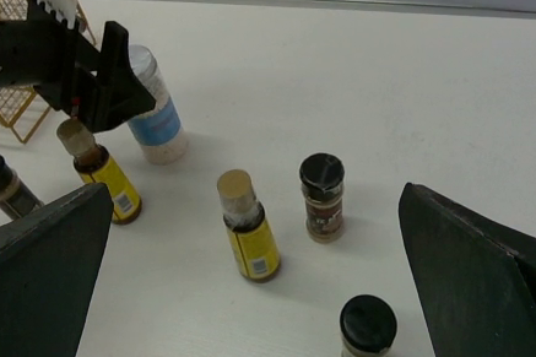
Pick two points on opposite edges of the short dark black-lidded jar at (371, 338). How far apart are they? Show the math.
True size: about 3.6 cm
Edge pixels: (342, 338), (394, 338)
Apparent size = 394 - 342 = 52 px
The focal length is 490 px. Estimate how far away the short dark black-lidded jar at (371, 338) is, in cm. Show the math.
Distance from the camera = focal length * true size / apparent size = 490 * 3.6 / 52 = 33.9 cm
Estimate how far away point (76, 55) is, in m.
0.41
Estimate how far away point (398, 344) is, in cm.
42.8
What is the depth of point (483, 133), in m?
0.56
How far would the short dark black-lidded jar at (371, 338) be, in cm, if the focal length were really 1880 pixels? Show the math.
Distance from the camera = focal length * true size / apparent size = 1880 * 3.6 / 52 = 130.2 cm
